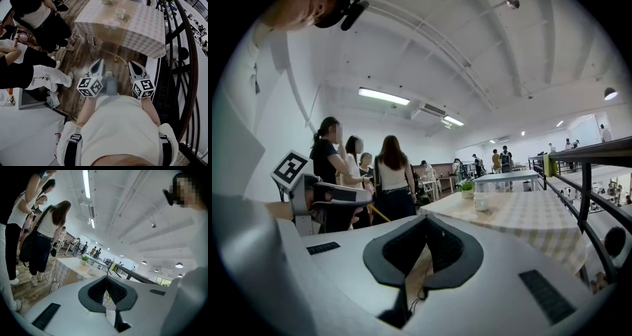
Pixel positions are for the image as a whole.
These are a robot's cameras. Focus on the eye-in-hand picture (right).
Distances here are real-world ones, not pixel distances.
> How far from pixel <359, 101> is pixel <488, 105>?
4.48 m
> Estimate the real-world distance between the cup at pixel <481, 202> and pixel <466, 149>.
5.39 m
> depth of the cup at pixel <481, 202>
0.53 m
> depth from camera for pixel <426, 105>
2.39 m
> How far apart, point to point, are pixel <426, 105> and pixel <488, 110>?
3.25 m
